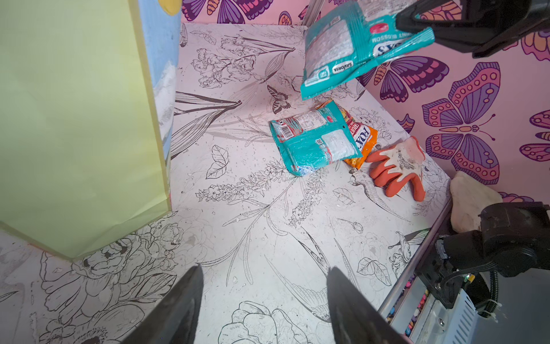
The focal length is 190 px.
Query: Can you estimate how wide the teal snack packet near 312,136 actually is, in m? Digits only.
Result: 0.117
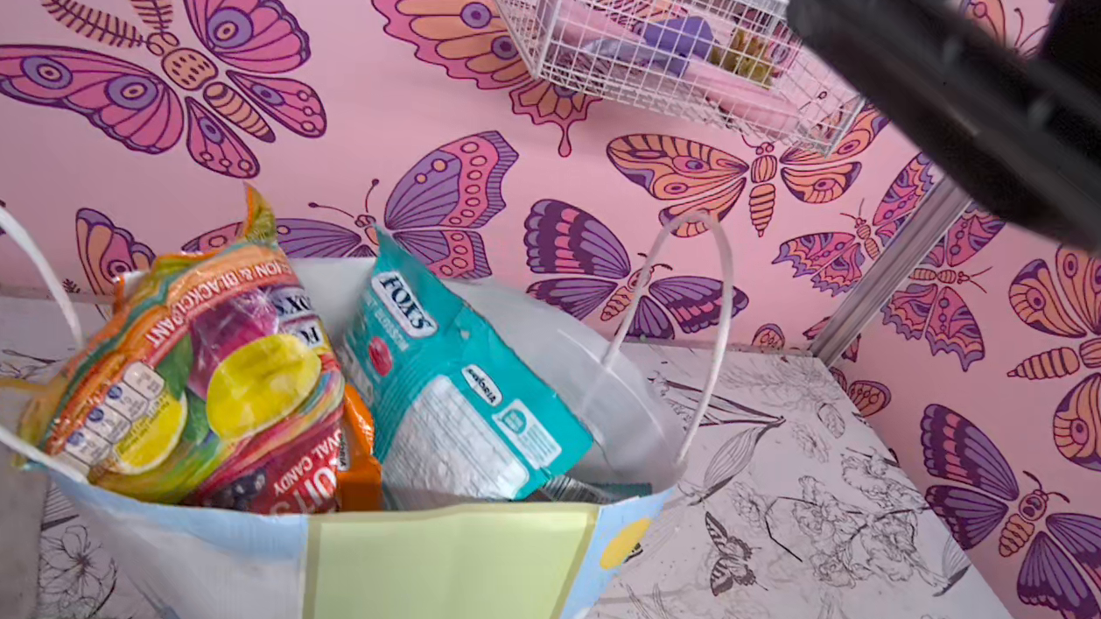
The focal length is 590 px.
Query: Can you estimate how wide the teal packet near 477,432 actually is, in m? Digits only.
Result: 0.072
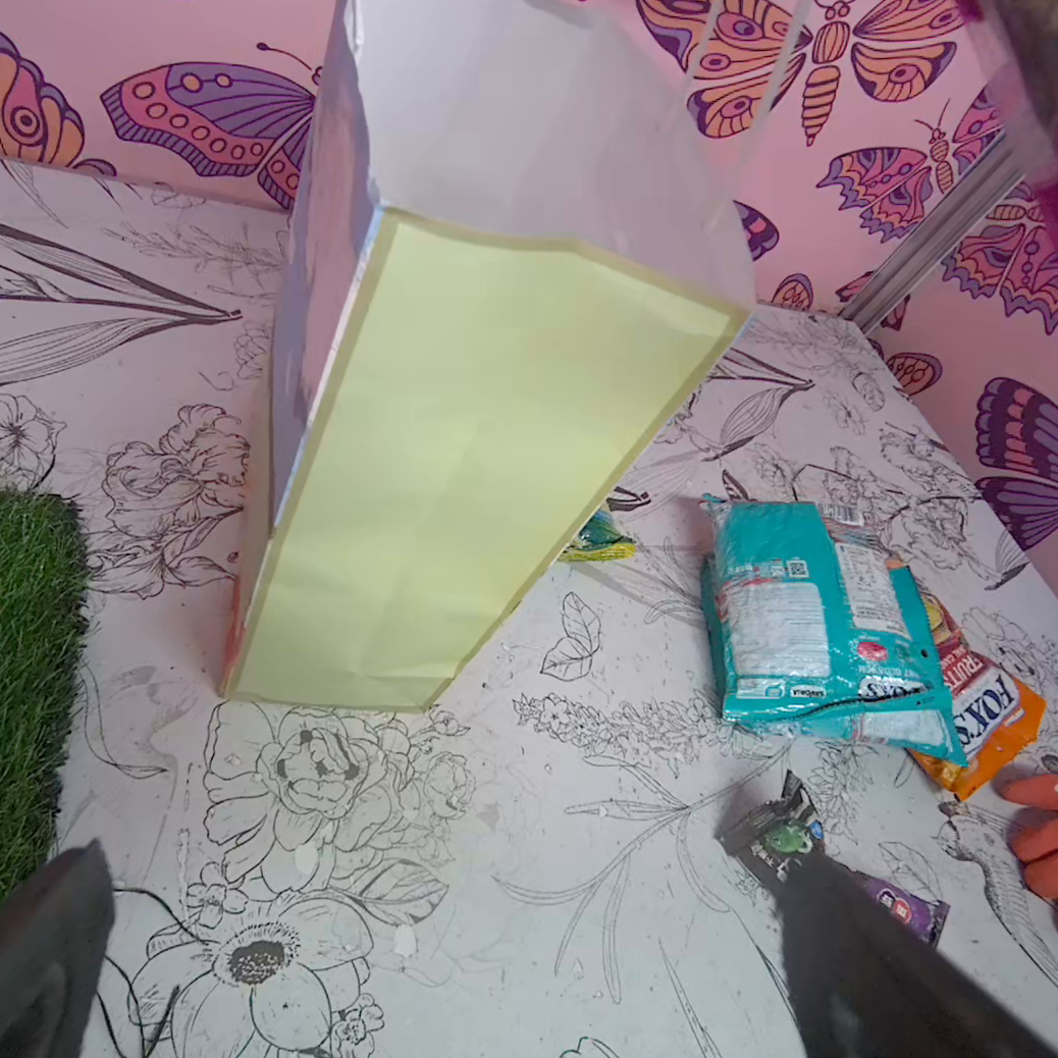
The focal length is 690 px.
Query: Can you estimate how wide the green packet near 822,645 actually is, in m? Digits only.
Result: 0.146
